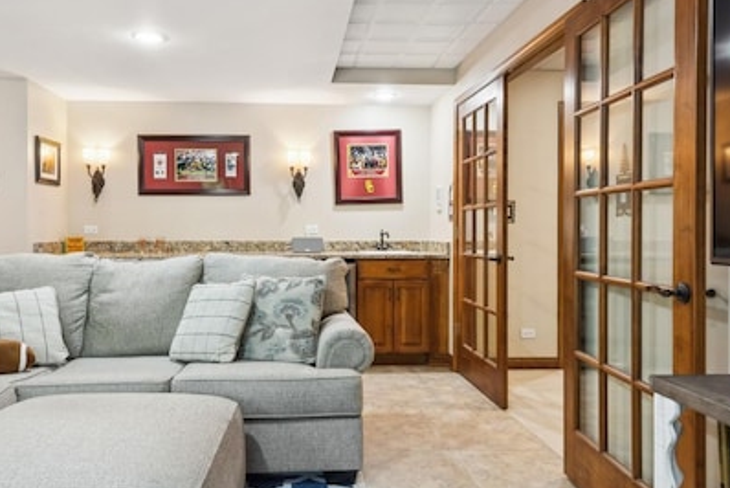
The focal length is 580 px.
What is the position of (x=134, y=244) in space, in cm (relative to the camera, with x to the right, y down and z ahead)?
(-210, 1, 513)

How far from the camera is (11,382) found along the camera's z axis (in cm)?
222

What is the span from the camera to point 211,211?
5.22 meters

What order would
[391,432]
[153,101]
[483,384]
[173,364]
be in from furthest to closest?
[153,101] → [483,384] → [391,432] → [173,364]

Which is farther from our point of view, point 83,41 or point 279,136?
point 279,136

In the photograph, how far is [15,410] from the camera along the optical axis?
1867 millimetres

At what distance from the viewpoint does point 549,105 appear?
4759 millimetres

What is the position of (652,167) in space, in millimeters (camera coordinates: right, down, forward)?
(958, -257, 2041)

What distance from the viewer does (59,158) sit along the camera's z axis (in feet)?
16.0

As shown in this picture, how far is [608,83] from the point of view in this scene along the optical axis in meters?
2.31

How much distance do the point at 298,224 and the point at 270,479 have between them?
3060 millimetres

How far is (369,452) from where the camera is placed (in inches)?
112

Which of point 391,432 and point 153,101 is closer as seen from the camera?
point 391,432

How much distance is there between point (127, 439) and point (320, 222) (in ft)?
12.5

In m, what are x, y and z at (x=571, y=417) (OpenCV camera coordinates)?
(0.88, 0.75, 2.60)

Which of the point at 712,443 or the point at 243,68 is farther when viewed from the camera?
the point at 243,68

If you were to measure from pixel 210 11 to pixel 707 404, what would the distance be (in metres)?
2.85

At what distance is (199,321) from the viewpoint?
2650 mm

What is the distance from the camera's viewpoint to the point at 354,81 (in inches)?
182

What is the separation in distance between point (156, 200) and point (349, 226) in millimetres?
1780

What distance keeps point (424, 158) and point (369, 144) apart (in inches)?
20.8

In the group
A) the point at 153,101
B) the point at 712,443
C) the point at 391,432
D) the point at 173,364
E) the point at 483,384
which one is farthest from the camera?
the point at 153,101

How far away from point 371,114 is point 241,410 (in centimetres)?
362
